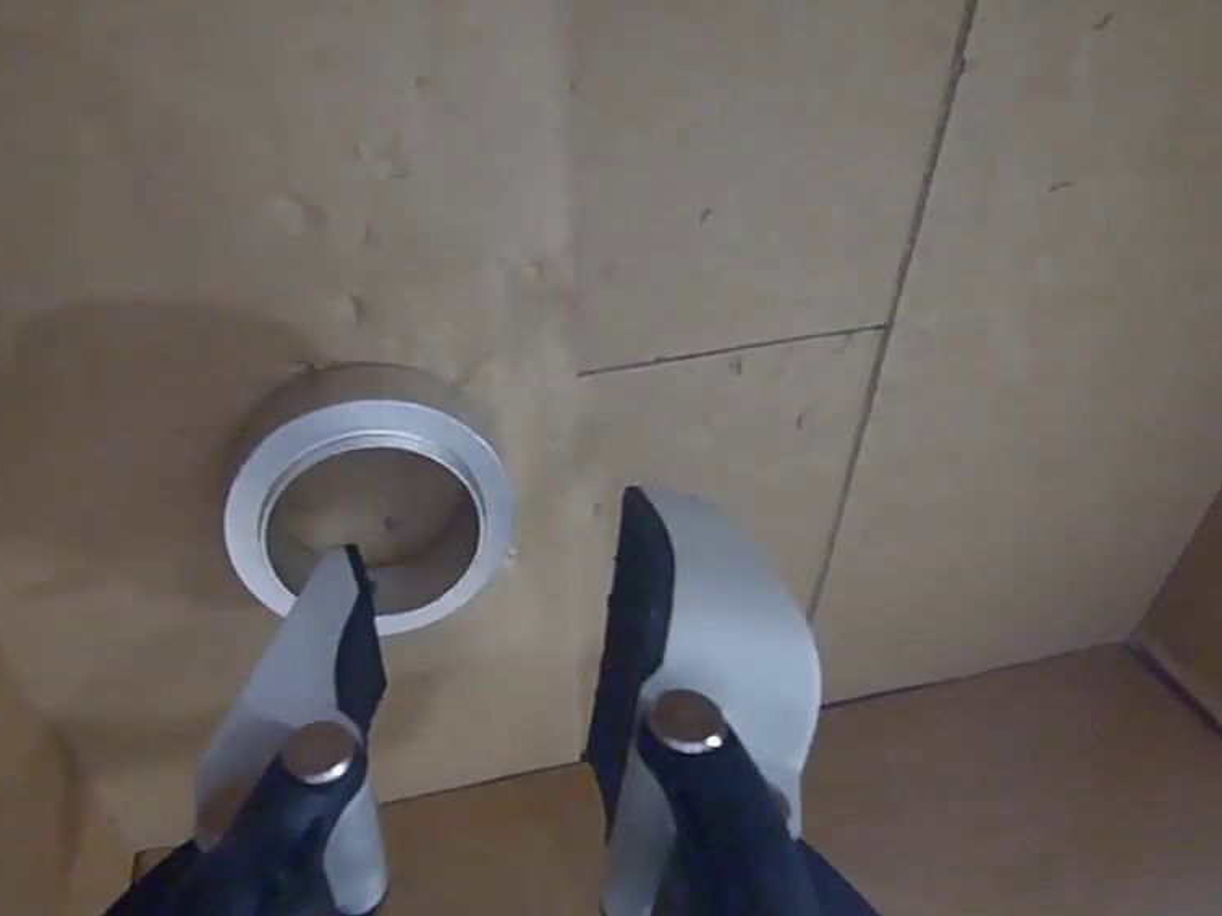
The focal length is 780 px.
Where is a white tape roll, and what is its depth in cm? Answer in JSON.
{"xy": [428, 525], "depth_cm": 15.1}
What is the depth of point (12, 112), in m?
0.097
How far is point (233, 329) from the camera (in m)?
0.121
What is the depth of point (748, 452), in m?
0.158
